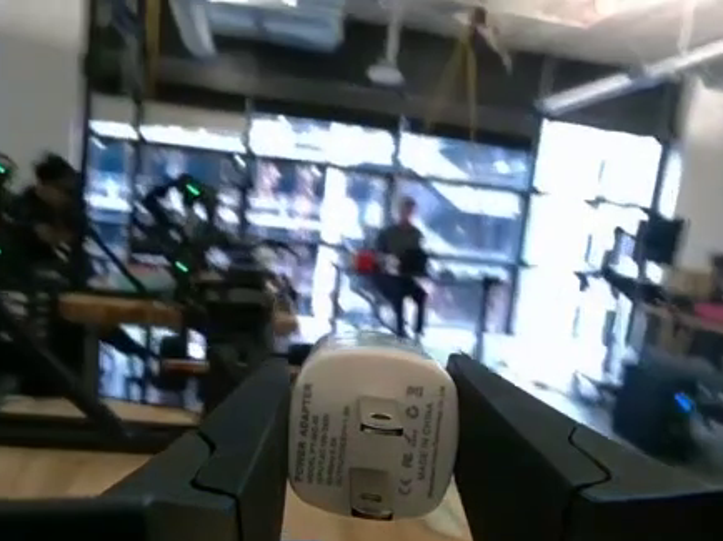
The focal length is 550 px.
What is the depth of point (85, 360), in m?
1.755
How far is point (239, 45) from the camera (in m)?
4.155
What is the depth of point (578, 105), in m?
4.434
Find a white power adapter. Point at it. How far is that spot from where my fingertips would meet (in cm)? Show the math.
Where the fingertips would meet: pixel (378, 387), depth ≈ 10.9 cm
White power adapter: pixel (373, 393), depth ≈ 9.7 cm
Forward = object depth - fingertip depth = 9.7 - 10.9 = -1.2 cm
Right of the fingertips ≈ -0.2 cm
Down from the fingertips ≈ -0.1 cm
Straight-line distance = sqrt(forward^2 + right^2 + down^2) = sqrt((-1.2)^2 + (-0.2)^2 + (-0.1)^2) = 1.2 cm
